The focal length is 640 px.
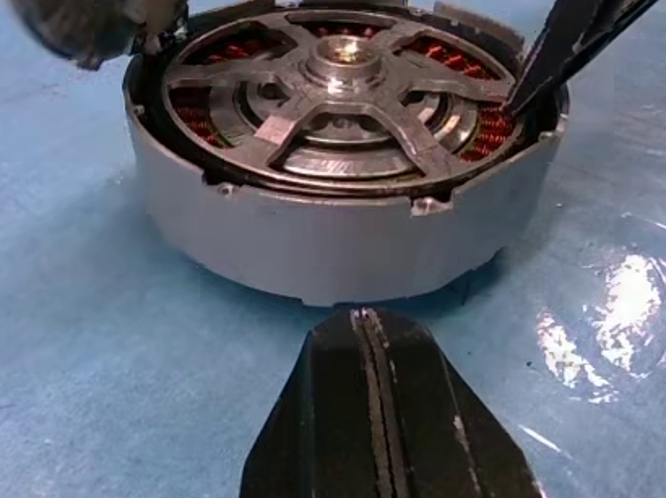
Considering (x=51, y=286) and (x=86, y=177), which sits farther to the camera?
(x=86, y=177)

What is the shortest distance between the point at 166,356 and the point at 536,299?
0.252 ft

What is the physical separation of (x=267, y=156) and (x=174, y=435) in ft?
0.169

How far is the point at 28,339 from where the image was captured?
0.121 meters

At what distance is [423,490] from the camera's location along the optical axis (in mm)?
62

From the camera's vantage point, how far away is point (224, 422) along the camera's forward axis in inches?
4.42

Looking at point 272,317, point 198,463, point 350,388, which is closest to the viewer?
point 350,388

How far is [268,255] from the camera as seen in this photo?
0.110 meters

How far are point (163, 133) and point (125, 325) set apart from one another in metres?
0.039

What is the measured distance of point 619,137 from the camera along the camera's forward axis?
7.38 inches

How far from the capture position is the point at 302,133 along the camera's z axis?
122 millimetres

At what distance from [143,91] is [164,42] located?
2.1 centimetres

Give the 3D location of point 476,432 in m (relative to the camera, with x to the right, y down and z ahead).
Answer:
(0.015, 0.019, 0.068)

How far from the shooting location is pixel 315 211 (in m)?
0.104

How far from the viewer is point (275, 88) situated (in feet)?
0.445

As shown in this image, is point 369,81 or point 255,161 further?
point 369,81

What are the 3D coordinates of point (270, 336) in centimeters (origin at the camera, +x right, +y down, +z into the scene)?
(-1.2, 1.7, 12.7)

